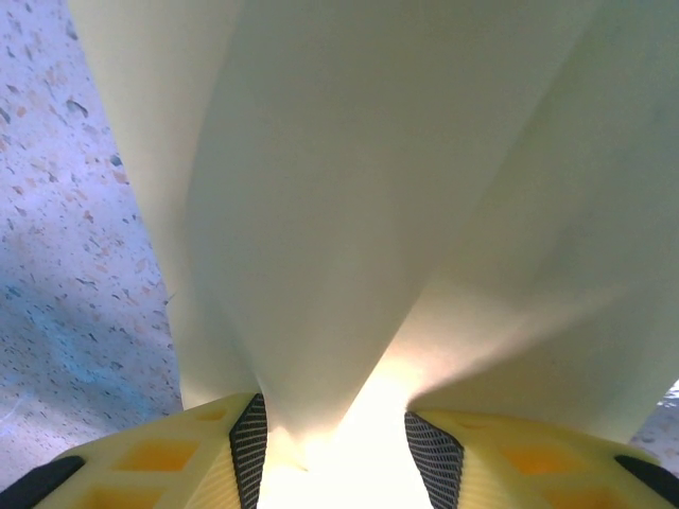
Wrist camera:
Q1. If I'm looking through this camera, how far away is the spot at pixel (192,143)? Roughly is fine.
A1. Roughly 7 cm.

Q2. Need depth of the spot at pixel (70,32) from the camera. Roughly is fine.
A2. Roughly 6 cm.

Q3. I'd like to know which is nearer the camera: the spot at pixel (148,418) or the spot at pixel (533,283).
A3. The spot at pixel (533,283).

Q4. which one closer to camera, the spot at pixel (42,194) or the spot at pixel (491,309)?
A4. The spot at pixel (491,309).

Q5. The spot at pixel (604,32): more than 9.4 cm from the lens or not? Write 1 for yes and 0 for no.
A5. 0

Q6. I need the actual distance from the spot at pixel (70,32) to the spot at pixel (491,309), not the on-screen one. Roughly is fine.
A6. Roughly 8 cm.

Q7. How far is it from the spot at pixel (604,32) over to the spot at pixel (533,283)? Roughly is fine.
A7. Roughly 3 cm.

